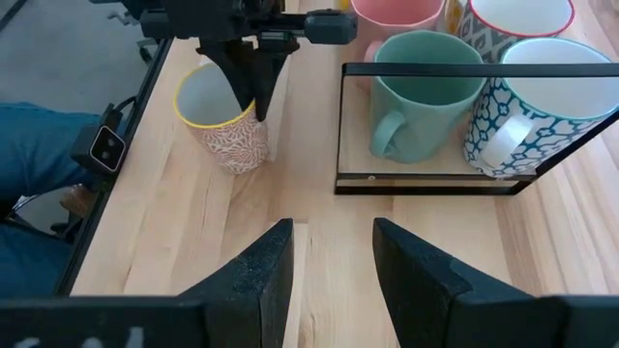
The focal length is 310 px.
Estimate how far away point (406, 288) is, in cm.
7.8
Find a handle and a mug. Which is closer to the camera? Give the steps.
Handle: at (394, 120), depth ≈ 24.6 cm
Mug: at (534, 112), depth ≈ 21.9 cm
Depths: 21.9 < 24.6
Closer to the camera: mug
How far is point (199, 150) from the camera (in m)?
0.397
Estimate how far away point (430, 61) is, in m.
0.287
